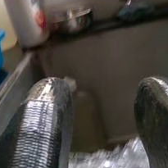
depth of the spot at (36, 33) relative to the spot at (42, 121), how much more
Report lengths in inches. Tell me briefly.
=> by 20.1 in
depth of the spot at (86, 126) relative to the spot at (49, 149), how much more
Report lengths in inches. Tell me briefly.
=> by 21.3 in
depth of the spot at (110, 19) relative to the spot at (164, 114), how much more
Report lengths in inches. Tell me briefly.
=> by 20.8 in
Give the depth of the spot at (157, 84) relative to the camera. Report lengths in inches. Tell me briefly.
=> I'd say 3.6 in.
From the spot at (164, 114), how far is the spot at (42, 121) in inches? Tell me briefly.
=> Looks like 1.1 in.
